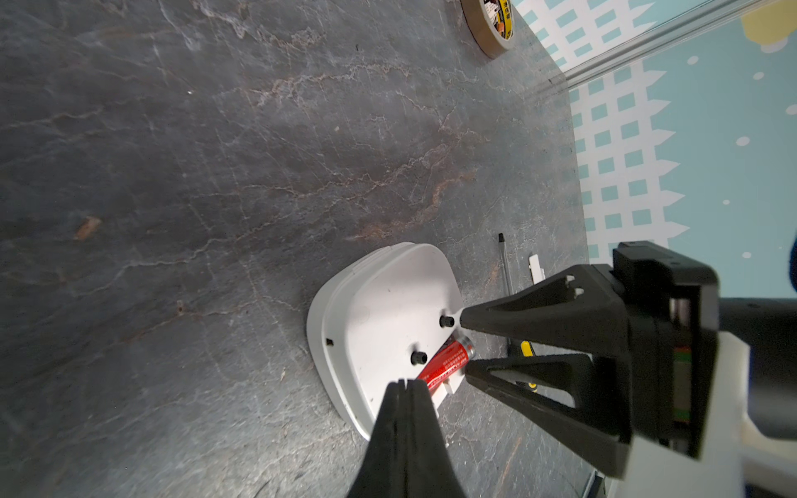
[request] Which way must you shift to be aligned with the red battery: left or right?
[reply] Right, I think.
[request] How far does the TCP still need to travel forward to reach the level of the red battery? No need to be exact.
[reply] 3 in along the approach axis.
